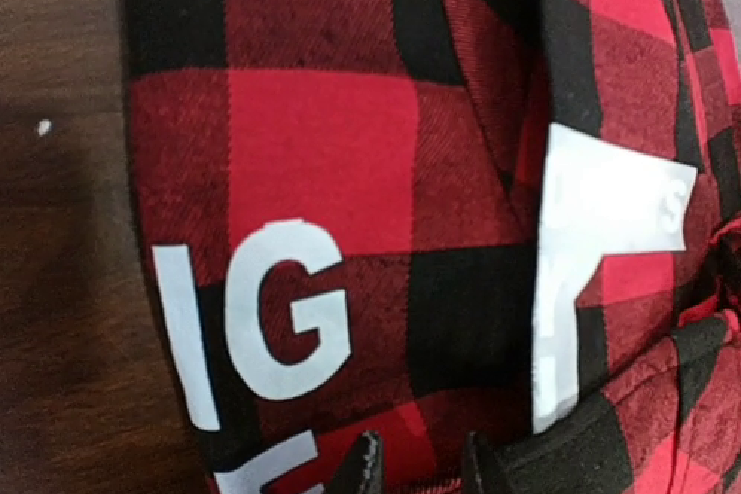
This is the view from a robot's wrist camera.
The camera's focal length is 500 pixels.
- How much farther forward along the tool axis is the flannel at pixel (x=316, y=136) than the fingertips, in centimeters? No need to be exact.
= 3
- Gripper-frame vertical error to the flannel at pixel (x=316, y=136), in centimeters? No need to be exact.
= up 6
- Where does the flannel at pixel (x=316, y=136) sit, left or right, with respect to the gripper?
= left
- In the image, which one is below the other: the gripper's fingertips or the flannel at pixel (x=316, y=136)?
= the gripper's fingertips
